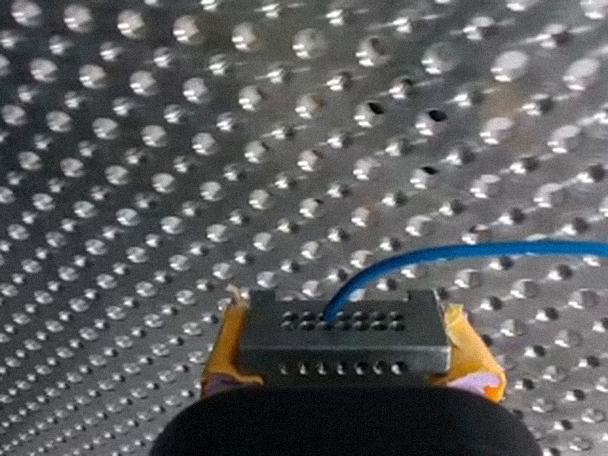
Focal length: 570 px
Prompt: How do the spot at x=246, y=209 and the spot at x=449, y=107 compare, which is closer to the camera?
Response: the spot at x=449, y=107

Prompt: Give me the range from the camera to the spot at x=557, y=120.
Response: about 16.7 cm

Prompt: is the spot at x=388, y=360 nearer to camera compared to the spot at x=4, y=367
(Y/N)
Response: Y

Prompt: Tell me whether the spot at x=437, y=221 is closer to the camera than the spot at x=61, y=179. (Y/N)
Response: Y

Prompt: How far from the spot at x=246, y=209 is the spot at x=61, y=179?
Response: about 8.1 cm

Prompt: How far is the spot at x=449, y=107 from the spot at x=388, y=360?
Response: about 9.6 cm

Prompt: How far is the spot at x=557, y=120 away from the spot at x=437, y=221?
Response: about 5.2 cm

